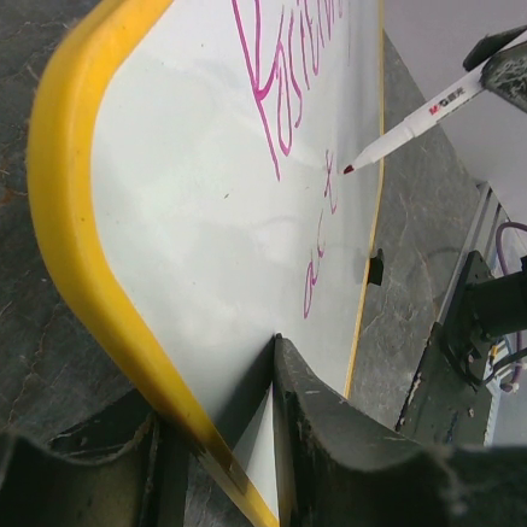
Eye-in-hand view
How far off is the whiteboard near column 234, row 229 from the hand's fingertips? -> The whiteboard near column 234, row 229 is 5.2 centimeters away.
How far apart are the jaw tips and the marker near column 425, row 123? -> 13.7 centimeters away.
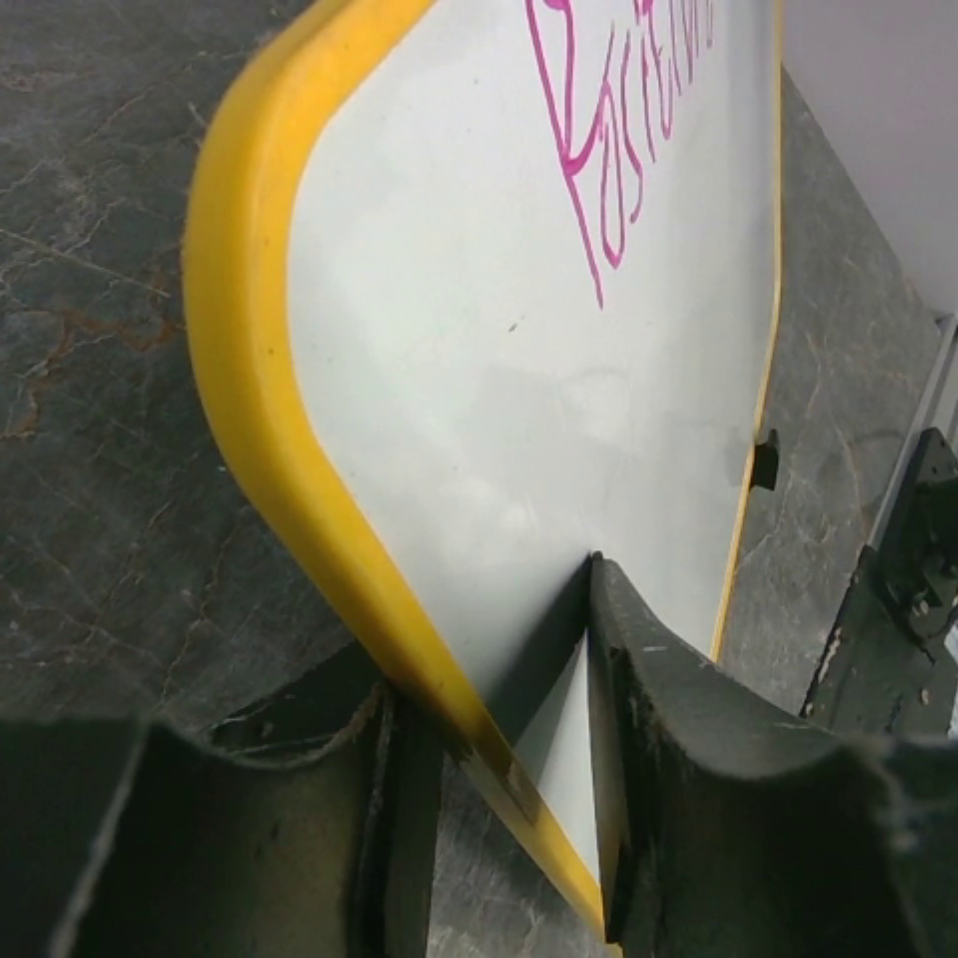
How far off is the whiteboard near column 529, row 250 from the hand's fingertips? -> The whiteboard near column 529, row 250 is 6.6 centimeters away.
